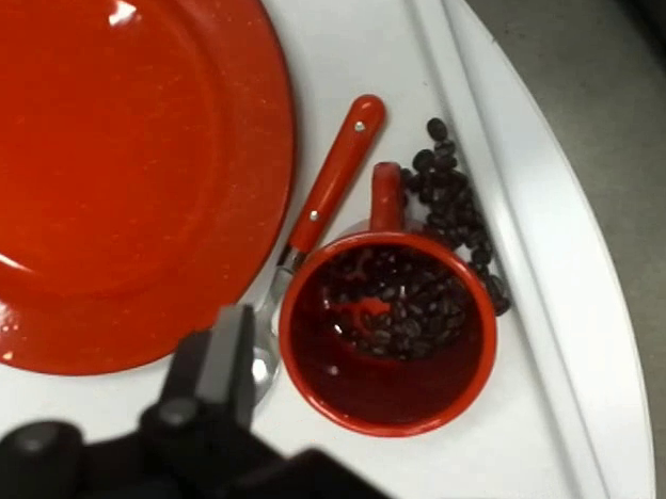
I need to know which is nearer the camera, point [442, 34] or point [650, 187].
point [442, 34]

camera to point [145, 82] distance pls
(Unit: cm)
40.2 centimetres

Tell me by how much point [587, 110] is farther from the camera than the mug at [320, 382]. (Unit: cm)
79.8 centimetres

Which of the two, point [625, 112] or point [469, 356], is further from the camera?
point [625, 112]

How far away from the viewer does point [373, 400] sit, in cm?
34.7 centimetres

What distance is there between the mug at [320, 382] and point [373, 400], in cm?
2.6 centimetres

